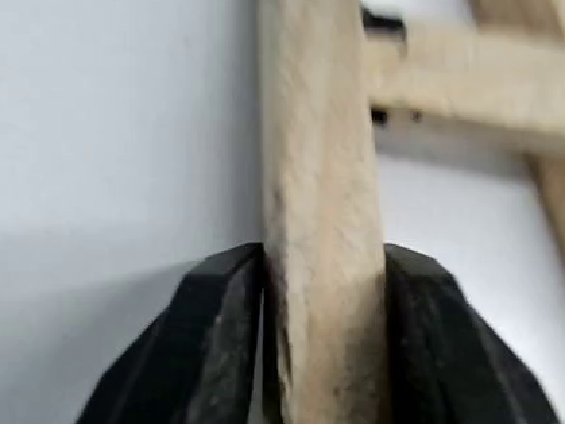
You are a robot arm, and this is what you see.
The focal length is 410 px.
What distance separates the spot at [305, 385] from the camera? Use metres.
Roughly 0.072 metres.

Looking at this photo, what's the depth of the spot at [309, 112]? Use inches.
Roughly 3.5 inches.

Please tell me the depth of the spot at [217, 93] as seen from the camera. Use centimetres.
Roughly 11.9 centimetres.

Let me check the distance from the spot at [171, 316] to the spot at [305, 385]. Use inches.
Roughly 1.1 inches.

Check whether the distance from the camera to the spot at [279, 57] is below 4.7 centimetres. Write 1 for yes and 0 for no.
0

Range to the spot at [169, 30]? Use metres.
Roughly 0.121 metres.

